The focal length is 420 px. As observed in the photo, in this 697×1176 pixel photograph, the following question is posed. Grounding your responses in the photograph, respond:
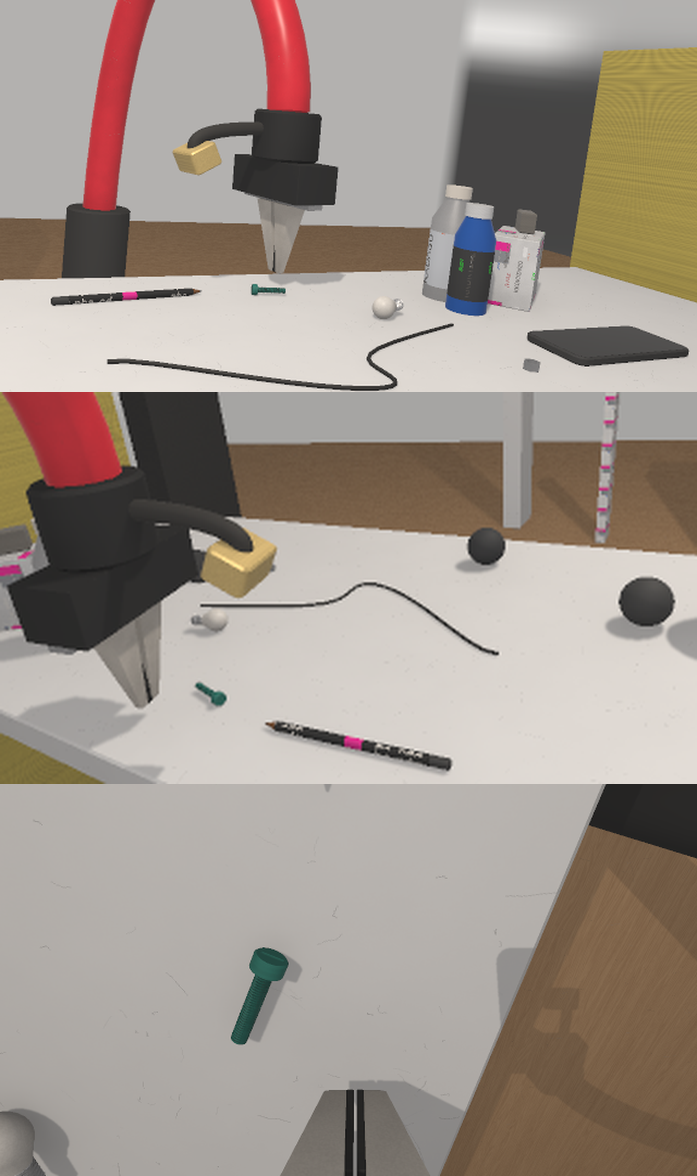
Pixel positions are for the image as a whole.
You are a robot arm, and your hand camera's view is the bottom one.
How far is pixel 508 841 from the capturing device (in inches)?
4.70

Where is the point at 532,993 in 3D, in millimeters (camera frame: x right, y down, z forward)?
(415, 31, 948)

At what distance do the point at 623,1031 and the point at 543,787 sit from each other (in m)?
1.079

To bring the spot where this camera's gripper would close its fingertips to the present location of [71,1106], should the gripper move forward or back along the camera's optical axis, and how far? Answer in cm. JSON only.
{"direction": "forward", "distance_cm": 2.6}

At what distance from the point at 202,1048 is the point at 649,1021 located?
3.670 ft

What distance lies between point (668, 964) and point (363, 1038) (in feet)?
3.357

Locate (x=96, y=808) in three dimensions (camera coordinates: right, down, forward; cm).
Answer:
(-7.0, -4.8, 11.7)

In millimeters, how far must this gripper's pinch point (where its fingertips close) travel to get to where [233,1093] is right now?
53

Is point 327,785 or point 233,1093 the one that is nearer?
point 327,785

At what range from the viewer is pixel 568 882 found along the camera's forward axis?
2.715ft

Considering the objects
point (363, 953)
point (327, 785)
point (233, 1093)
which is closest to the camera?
point (327, 785)

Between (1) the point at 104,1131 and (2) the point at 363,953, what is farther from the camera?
(1) the point at 104,1131

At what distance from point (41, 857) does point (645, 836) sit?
62.8cm

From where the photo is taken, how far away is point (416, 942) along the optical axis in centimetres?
13.4

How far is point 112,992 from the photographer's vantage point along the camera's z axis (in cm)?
14.5

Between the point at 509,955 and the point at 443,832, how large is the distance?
0.046m

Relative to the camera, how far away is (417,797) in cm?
11.4

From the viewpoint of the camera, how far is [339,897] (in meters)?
0.128

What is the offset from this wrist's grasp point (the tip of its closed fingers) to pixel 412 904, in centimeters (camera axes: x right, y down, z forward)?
(1.7, -6.3, -1.7)

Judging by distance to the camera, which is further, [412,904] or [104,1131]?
[104,1131]

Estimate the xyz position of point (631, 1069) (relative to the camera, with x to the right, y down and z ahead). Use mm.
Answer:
(706, 224, 1047)

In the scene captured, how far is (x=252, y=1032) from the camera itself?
0.153 meters

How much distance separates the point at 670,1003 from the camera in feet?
3.129

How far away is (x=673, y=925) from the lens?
865mm

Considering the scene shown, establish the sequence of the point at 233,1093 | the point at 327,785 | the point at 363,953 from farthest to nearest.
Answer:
the point at 233,1093, the point at 363,953, the point at 327,785

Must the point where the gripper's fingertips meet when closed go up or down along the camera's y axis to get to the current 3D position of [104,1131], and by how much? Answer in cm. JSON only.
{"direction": "down", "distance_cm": 2.5}

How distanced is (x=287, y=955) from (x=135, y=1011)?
6.0 centimetres
